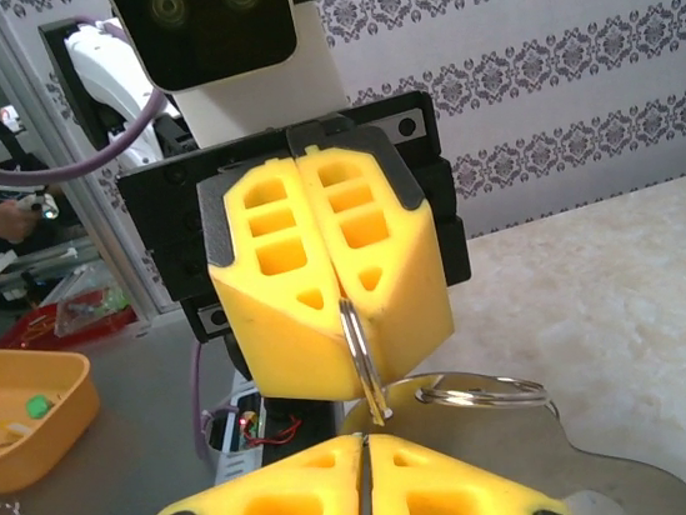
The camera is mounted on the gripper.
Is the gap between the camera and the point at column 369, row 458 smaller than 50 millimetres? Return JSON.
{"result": false}
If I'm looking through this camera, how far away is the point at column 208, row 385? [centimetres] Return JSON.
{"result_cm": 59.4}
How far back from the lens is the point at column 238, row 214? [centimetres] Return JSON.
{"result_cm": 11.5}
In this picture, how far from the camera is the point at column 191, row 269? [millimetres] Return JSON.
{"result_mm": 159}
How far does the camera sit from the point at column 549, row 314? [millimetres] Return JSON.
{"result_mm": 529}
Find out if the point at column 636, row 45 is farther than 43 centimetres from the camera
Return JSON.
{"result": true}
